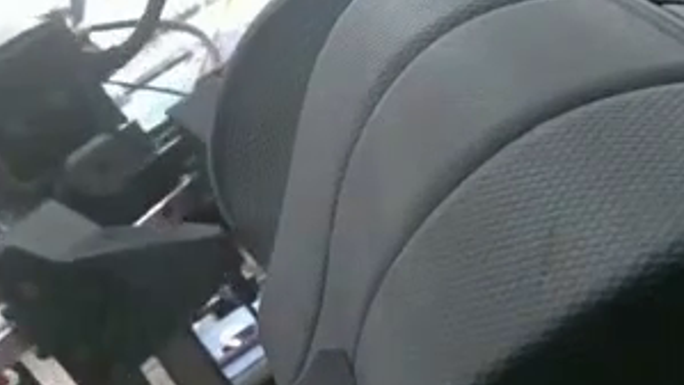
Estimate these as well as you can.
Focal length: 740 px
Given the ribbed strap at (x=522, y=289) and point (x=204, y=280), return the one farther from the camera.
Point (x=204, y=280).
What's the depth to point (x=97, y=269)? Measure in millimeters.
~212 millimeters.
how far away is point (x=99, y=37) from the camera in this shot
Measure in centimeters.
~29.9 centimeters.
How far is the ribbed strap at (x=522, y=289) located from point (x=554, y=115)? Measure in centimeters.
~2.4 centimeters.
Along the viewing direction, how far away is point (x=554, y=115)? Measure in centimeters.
~9.3 centimeters.
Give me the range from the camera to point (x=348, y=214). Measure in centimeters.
~11.4 centimeters.
